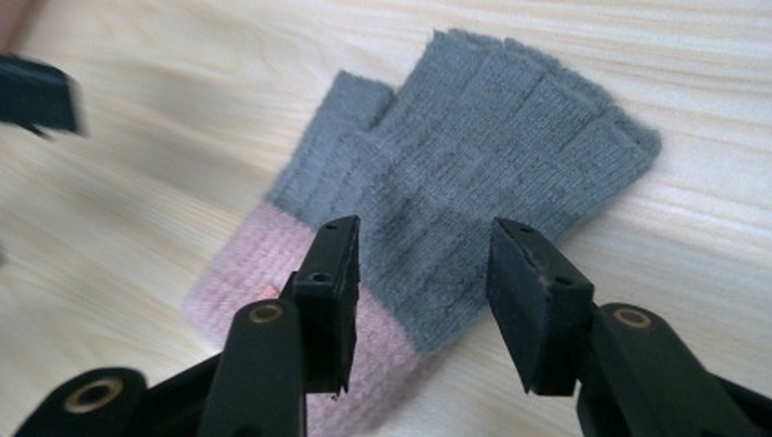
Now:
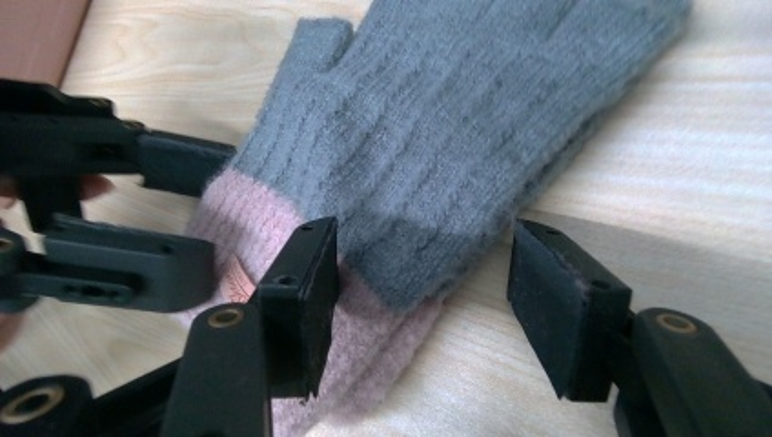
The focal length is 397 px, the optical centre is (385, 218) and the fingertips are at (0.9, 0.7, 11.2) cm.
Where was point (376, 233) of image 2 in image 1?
[411, 287]
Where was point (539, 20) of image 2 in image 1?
[556, 135]
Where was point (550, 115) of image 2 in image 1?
[558, 216]
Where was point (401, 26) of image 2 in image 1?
[439, 105]
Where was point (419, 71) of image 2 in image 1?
[455, 153]
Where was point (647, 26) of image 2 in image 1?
[633, 162]
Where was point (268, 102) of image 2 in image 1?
[308, 146]
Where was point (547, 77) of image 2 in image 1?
[558, 183]
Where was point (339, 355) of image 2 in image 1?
[365, 382]
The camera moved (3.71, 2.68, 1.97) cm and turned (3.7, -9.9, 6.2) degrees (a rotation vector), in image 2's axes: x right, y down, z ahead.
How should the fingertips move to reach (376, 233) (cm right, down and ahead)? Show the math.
Match in image 1: (411, 287)
Lens distortion: small
Corrected for the turn = (411, 287) rotated by (-3.7, 9.9, -6.2) degrees = (491, 309)
Parallax in x = 491 − 376 = 115 px
Pixels from centre = 491 − 385 = 106 px
Depth = (focal length × move right − pixels from centre × move ahead) / parallax = (397 × 3.71 − 106 × 1.97) / 115 = (1472.87 − 208.82) / 115 = 1264.05 / 115 = 11.0 cm
Right of the camera = (x − centre x) × depth / focal length = (376 − 385) × 11.0 / 397 = -0.2 cm
Down from the camera = (y − centre y) × depth / focal length = (233 − 218) × 11.0 / 397 = 0.4 cm
From the fingertips = (right, down, depth) − fingertips = (-0.2, 0.4, 11.0) − (0.9, 0.7, 11.2) = (-1.1, -0.3, -0.2) cm
Is that point where the fingertips would close? yes
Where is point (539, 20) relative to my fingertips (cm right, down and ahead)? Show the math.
Match in image 1: (556, 135)
Lens distortion: small
Corrected for the turn = (556, 135) rotated by (-3.7, 9.9, -6.2) degrees = (632, 132)
Parallax in y = 132 − 20 = 112 px
Pixels from centre = 132 − 218 = -86 px
Depth = (focal length × move down − pixels from centre × move ahead) / parallax = (397 × 2.68 − (-86) × 1.97) / 112 = (1063.96 − (-169.42)) / 112 = 1233.38 / 112 = 11.0 cm
Right of the camera = (x − centre x) × depth / focal length = (539 − 385) × 11.0 / 397 = 4.3 cm
Down from the camera = (y − centre y) × depth / focal length = (20 − 218) × 11.0 / 397 = -5.5 cm
From the fingertips = (right, down, depth) − fingertips = (4.3, -5.5, 11.0) − (0.9, 0.7, 11.2) = (3.4, -6.2, -0.2) cm
Is that point where the fingertips would close? no
